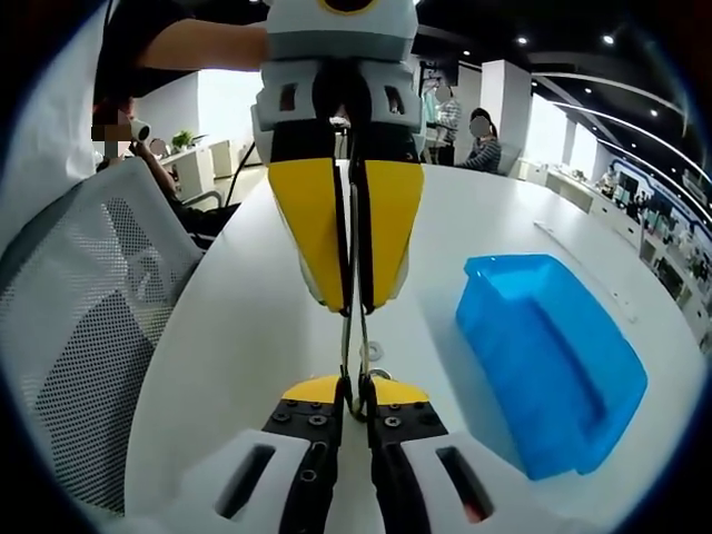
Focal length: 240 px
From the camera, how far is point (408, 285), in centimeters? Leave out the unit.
21.5
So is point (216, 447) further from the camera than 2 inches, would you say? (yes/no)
Yes.
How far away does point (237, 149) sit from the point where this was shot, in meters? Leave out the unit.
3.493
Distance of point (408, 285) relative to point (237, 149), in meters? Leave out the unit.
4.579
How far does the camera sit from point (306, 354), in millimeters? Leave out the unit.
152
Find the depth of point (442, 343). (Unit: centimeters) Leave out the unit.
16.2
